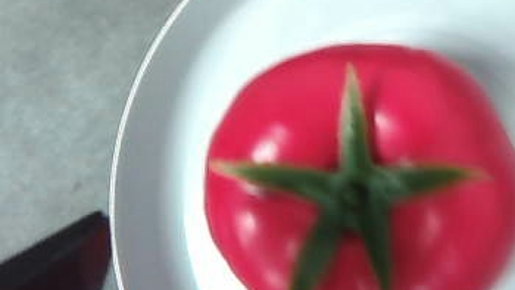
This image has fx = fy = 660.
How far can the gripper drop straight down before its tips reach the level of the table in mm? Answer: The tips are 89 mm up.
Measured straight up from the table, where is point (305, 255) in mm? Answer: Its height is 69 mm.
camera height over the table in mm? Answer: The camera is at 211 mm.
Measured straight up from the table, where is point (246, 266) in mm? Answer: Its height is 63 mm.
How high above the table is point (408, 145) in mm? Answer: It's 62 mm up.
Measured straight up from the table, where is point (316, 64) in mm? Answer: Its height is 57 mm.
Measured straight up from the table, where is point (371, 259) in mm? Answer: Its height is 66 mm.
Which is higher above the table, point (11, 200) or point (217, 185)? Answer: It's point (217, 185).
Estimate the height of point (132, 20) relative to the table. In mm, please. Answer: It's 0 mm up.
